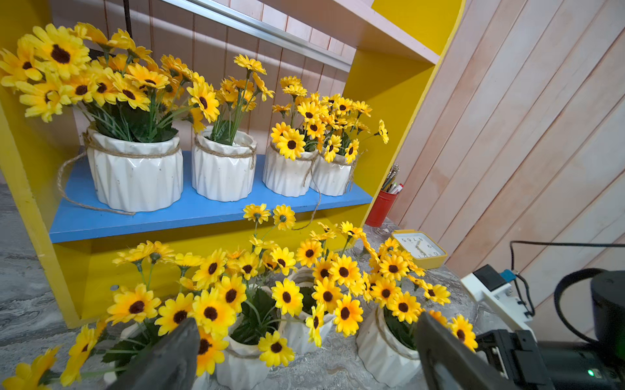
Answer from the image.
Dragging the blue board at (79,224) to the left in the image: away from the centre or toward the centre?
Away from the centre
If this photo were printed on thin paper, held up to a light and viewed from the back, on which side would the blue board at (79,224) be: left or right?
Right
